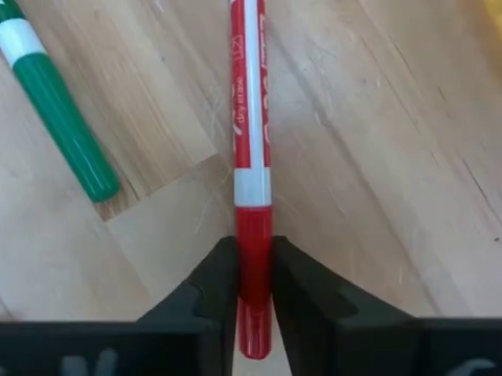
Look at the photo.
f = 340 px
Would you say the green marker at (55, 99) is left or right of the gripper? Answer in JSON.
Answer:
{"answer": "left"}
